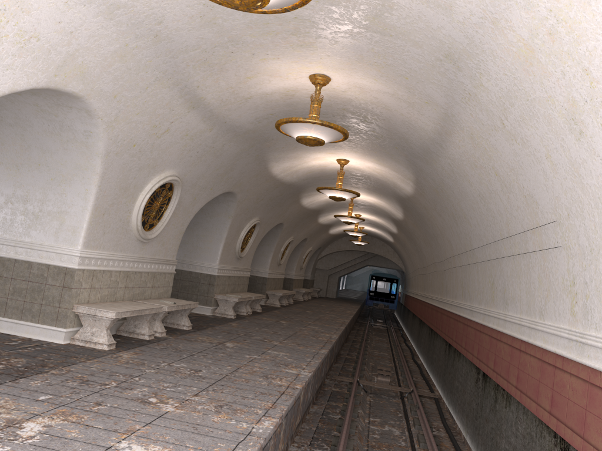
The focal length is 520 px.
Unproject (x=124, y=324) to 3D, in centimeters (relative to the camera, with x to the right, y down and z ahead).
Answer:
(-271, 152, 802)

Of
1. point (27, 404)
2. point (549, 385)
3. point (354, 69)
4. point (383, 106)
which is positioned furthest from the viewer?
point (383, 106)

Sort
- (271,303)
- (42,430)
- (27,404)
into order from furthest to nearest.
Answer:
1. (271,303)
2. (27,404)
3. (42,430)

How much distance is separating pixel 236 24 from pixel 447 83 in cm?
234

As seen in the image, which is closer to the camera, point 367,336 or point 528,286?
point 528,286

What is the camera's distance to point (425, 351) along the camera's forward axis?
1698 centimetres

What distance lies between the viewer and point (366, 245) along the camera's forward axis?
3069 centimetres

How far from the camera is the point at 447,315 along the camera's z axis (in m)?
12.3

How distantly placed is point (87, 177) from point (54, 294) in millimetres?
1585

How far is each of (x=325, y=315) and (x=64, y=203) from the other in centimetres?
1213

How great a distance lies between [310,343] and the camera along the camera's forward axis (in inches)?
405

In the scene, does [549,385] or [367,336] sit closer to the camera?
[549,385]

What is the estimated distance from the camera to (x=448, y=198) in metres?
9.30

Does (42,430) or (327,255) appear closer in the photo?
(42,430)

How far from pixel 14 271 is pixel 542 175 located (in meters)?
6.47

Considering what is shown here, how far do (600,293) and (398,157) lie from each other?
6.07 meters

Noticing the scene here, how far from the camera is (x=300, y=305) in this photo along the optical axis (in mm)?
21377

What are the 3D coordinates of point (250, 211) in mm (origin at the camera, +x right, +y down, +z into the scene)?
(-1294, -356, 13417)

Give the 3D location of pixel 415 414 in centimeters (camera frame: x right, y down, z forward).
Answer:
(218, 360, 993)

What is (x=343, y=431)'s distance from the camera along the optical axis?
745cm

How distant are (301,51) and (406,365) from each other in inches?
422

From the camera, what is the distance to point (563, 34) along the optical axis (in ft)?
11.1

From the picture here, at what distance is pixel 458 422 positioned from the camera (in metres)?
9.71
